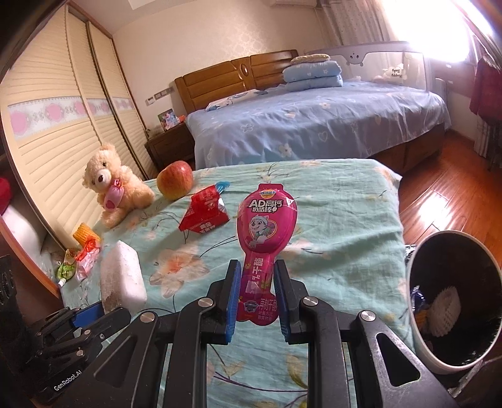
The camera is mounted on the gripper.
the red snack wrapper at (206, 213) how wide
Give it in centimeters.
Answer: about 6.8 cm
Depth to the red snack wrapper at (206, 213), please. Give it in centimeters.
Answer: about 27.0 cm
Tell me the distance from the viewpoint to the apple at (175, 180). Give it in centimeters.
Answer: about 37.0 cm
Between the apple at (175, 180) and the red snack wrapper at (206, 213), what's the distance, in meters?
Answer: about 0.153 m
